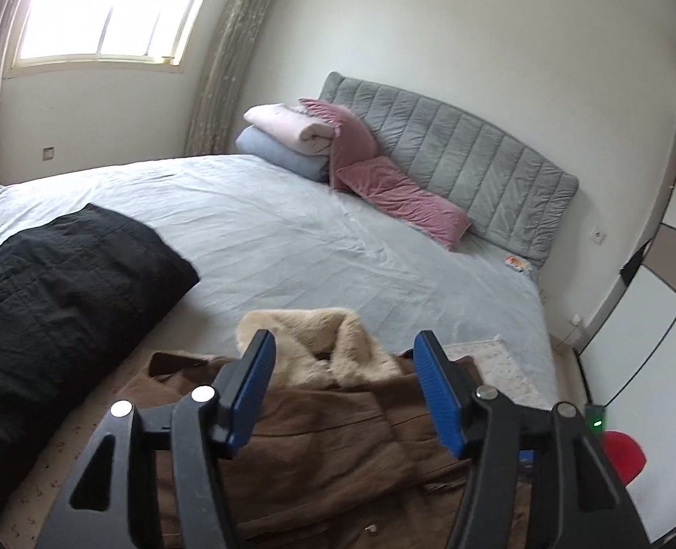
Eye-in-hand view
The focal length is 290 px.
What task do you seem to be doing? Folding or handling clothing
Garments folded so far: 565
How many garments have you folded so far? 565 garments
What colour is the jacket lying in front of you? Brown
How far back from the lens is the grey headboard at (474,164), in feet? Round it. About 5ft from the camera.
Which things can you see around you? I can see a bed with a headboard, pillows, a folded dark item, a jacket with a fluffy collar, a curtain, a window and wall sockets.
